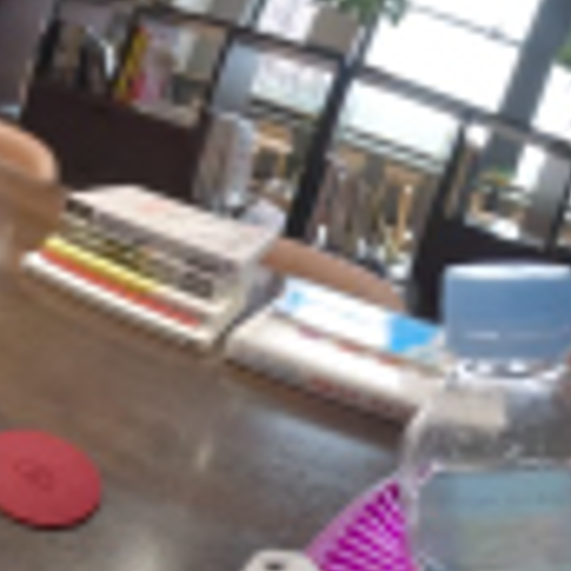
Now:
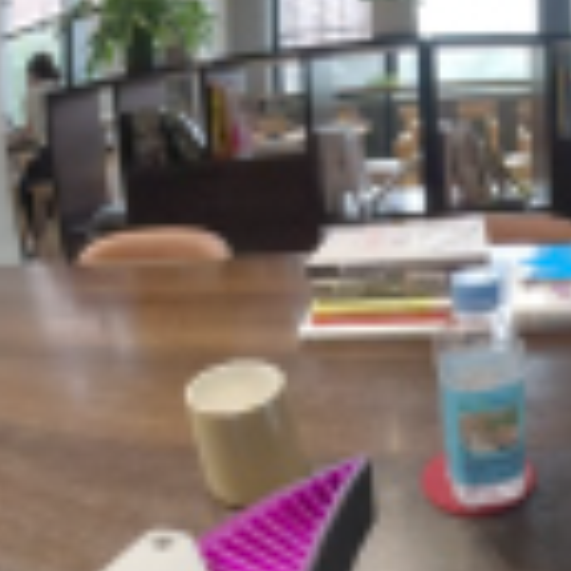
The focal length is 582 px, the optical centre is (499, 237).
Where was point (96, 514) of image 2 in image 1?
out of view
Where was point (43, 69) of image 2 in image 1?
out of view
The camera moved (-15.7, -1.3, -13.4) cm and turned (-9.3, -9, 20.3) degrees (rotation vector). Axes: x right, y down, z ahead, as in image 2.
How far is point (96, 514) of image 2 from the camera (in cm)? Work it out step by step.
In image 1: out of view, so can't triangulate
Depth by eye ≈ 34.0 cm
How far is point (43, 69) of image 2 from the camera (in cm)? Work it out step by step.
In image 1: out of view, so can't triangulate
Depth by eye ≈ 262.1 cm
